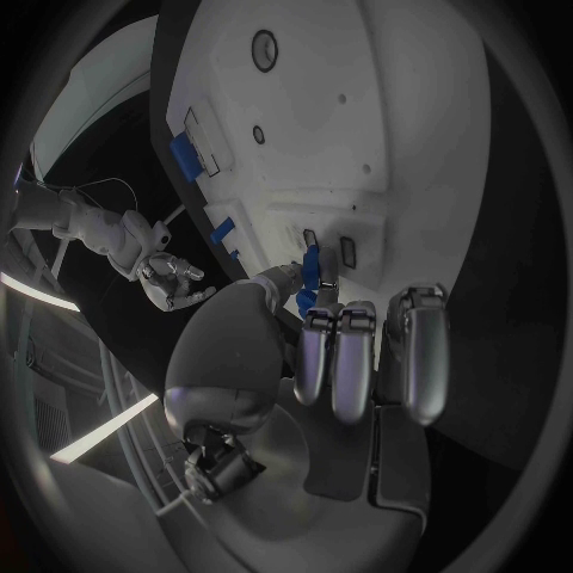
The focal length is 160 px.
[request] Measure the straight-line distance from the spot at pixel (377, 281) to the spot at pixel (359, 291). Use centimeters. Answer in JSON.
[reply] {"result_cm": 3.4}
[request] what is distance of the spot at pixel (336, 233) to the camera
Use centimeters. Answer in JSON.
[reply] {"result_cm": 11.6}
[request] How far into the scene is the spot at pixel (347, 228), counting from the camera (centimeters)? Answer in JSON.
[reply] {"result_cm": 10.6}
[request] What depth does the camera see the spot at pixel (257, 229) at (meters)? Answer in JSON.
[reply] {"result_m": 0.223}
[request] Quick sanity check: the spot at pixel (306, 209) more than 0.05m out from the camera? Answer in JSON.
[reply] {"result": true}
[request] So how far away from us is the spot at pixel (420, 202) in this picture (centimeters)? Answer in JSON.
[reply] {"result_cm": 6.5}
